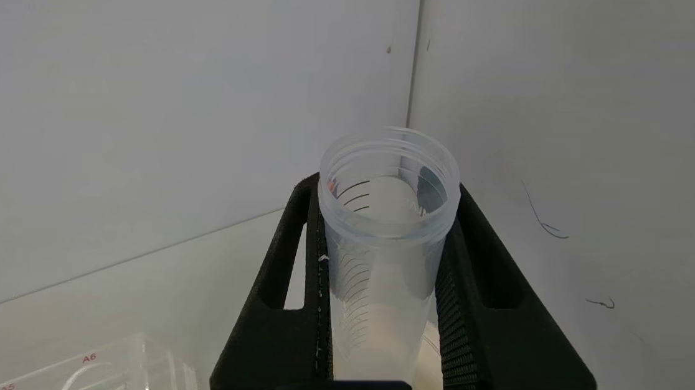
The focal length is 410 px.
Measured from the camera, the surface at (160, 381) is 24 cm away.
The distance between the lens and the surface at (668, 53) is 12 cm.
From the look of it, the surface at (84, 166) is 23 cm from the camera.
